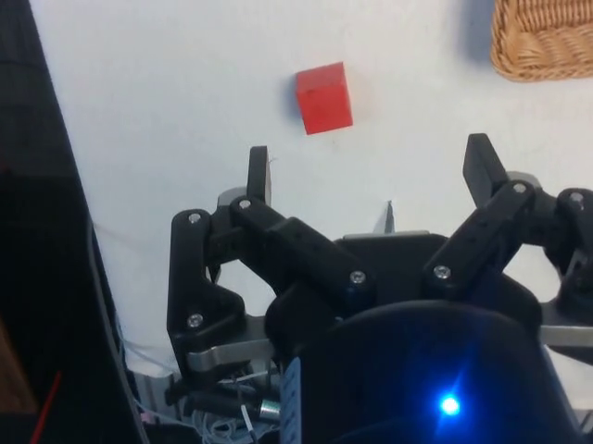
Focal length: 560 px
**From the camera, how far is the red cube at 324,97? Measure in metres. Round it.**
Approximately 0.56 metres.

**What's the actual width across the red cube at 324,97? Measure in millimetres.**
Approximately 51 millimetres.

